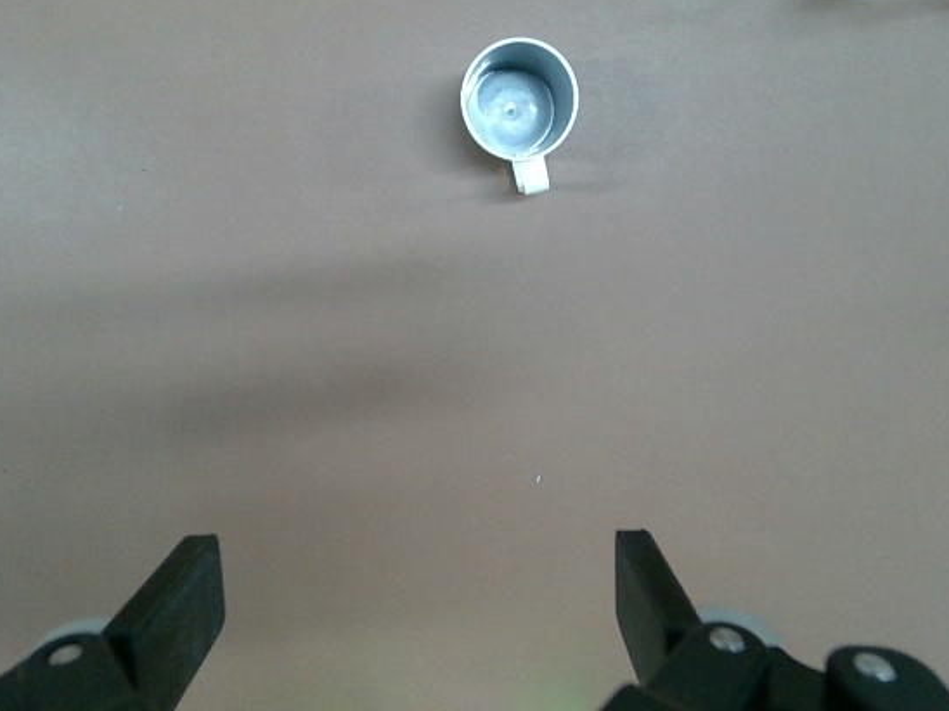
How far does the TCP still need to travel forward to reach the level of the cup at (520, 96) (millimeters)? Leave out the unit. 398
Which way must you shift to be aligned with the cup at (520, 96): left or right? right
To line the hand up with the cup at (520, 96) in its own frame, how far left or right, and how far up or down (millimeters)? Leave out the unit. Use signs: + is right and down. (59, -178)
